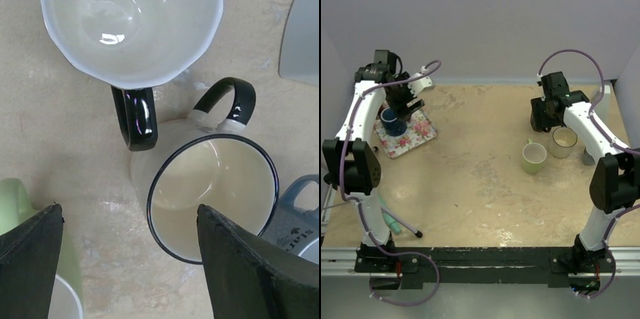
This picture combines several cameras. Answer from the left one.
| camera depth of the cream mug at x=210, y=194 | 301 mm. |
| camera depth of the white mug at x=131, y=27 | 251 mm. |
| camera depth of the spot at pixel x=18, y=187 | 195 mm. |
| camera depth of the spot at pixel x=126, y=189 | 287 mm. |
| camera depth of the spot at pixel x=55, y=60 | 245 mm. |
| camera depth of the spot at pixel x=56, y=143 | 261 mm. |
